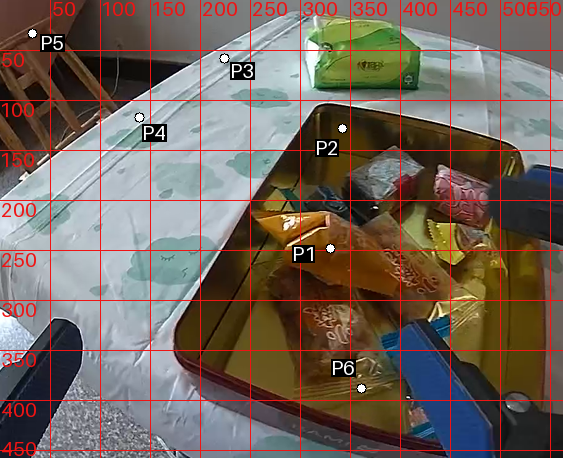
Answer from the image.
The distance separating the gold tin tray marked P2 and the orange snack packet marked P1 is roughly 15 centimeters.
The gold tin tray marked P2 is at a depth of 31 centimeters.
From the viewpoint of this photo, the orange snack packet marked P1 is 20 centimeters away.
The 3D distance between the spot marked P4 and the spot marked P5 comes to 81 centimeters.
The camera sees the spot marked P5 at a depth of 81 centimeters.
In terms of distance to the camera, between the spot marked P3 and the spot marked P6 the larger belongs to the spot marked P3.
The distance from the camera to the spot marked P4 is 41 centimeters.
